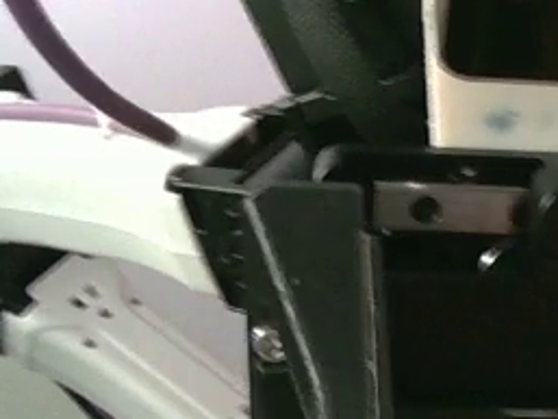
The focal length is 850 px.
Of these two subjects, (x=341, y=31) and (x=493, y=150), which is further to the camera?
(x=341, y=31)

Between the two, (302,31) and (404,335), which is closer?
(404,335)

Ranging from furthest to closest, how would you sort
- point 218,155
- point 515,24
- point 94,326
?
1. point 94,326
2. point 218,155
3. point 515,24

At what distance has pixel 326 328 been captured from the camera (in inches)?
4.87

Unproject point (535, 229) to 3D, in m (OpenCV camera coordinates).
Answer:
(0.047, 0.003, 0.153)

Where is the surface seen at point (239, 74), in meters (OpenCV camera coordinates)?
(-0.027, -0.103, 0.686)

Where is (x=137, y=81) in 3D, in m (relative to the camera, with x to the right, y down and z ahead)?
(-0.105, -0.098, 0.700)

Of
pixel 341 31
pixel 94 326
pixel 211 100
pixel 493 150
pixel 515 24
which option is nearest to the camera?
pixel 515 24

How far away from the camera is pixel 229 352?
0.78 meters

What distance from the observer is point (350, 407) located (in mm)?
113

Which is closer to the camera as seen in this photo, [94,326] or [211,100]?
[94,326]

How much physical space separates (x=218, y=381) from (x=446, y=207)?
0.31 meters

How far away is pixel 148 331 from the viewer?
0.46m

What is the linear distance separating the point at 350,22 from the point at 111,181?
0.509 ft

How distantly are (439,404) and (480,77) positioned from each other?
2.58 inches

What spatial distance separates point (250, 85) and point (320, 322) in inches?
22.59

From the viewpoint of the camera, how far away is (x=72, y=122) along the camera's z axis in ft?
1.26

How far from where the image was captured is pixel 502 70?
0.15 m

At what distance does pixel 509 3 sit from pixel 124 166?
0.23m

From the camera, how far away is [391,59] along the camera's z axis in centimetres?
22.5

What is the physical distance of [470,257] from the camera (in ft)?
0.54

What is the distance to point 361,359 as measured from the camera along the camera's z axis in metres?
0.12

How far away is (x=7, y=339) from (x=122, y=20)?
30.1cm
